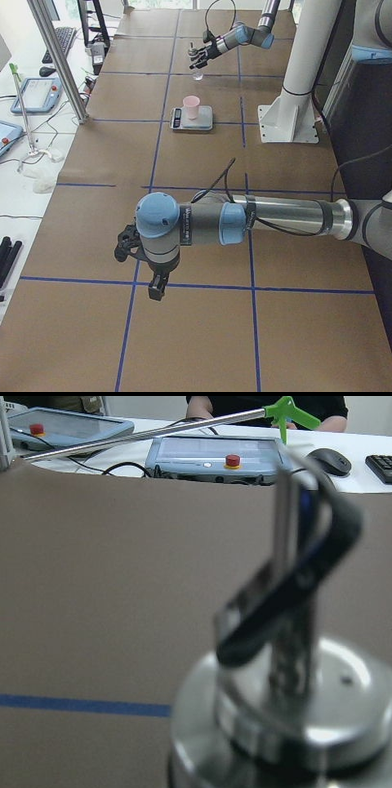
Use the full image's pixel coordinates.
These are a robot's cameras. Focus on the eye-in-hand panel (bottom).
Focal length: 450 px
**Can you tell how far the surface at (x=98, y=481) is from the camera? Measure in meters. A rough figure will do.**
Looking through the camera, the surface at (x=98, y=481) is about 0.61 m away.

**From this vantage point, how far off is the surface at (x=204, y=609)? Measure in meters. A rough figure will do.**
In this image, the depth of the surface at (x=204, y=609) is roughly 0.39 m.

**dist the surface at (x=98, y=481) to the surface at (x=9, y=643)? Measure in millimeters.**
The Euclidean distance from the surface at (x=98, y=481) to the surface at (x=9, y=643) measures 319 mm.

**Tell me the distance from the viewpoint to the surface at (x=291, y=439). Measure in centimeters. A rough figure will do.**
The distance from the camera to the surface at (x=291, y=439) is 114 cm.

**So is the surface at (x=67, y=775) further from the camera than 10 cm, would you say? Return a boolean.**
true

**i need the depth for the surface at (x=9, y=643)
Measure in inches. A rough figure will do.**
In camera coordinates, the surface at (x=9, y=643) has a depth of 14 in.

